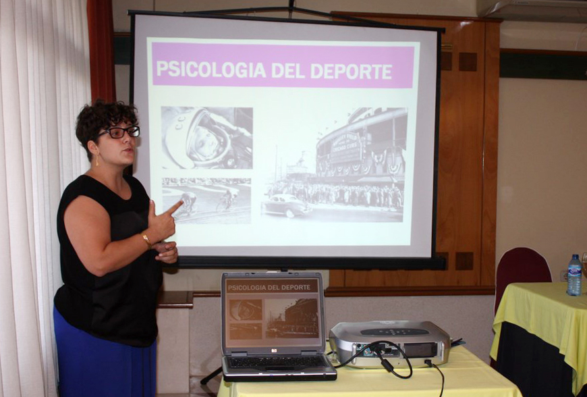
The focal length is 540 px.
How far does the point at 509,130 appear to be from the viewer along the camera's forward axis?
406 cm

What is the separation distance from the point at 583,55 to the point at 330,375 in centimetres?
365

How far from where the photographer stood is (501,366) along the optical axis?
321 cm

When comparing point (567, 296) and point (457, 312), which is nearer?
point (567, 296)

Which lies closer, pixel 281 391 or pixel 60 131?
pixel 281 391

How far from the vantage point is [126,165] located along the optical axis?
2.11 m

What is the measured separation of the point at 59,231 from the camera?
6.38 ft

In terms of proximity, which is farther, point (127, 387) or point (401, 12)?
point (401, 12)

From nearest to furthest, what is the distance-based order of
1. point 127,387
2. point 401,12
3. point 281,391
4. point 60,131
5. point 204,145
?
point 281,391, point 127,387, point 60,131, point 204,145, point 401,12

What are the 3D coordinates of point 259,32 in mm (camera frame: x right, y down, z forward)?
(-182, -888, 2902)

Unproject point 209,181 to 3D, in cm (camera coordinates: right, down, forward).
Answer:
(-45, -9, 294)

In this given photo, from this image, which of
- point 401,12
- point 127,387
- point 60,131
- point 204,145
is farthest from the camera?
point 401,12

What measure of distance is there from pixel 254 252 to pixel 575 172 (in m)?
2.68

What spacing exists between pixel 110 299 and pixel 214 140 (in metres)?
1.19

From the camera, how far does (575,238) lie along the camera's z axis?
417 centimetres

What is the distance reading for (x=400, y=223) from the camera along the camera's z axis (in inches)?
122

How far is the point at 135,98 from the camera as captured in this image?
2.85 m

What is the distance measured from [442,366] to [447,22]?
2.93m

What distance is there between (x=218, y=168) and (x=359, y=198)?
0.81 metres

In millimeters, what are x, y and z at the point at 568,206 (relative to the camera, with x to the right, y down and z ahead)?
(2102, 64, 4153)

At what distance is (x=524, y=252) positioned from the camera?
3672mm

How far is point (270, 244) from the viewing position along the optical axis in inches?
119

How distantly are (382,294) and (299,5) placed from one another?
213 centimetres
